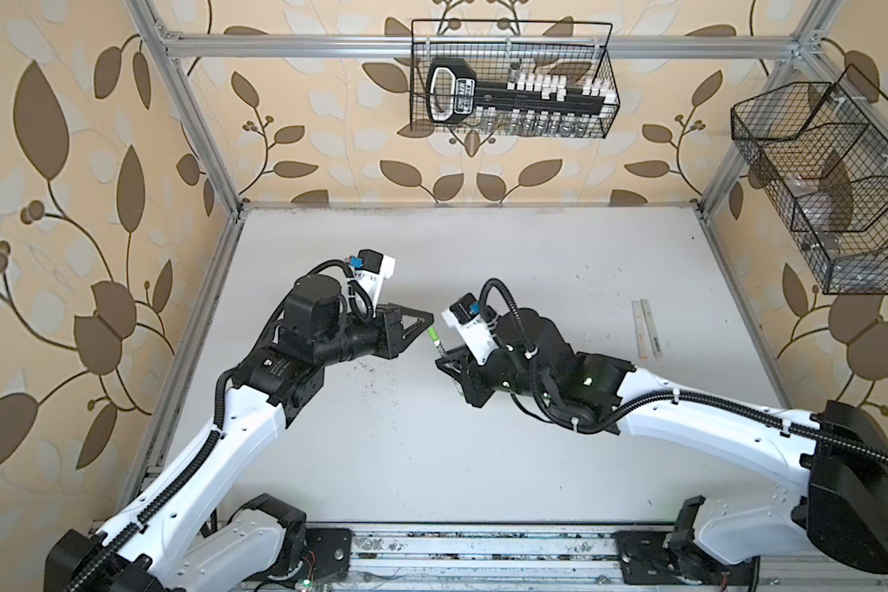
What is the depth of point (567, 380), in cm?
60.5
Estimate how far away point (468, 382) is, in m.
0.662
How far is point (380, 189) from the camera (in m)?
1.245
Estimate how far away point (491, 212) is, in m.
1.237
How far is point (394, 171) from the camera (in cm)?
120.9
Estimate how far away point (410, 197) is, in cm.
127.4
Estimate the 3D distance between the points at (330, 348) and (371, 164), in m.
0.658
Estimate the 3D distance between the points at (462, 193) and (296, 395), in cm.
79.8
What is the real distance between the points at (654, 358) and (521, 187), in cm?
50.6
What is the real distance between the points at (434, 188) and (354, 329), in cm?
66.2
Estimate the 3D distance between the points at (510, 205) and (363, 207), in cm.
37.2
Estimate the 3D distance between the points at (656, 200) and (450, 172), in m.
0.532
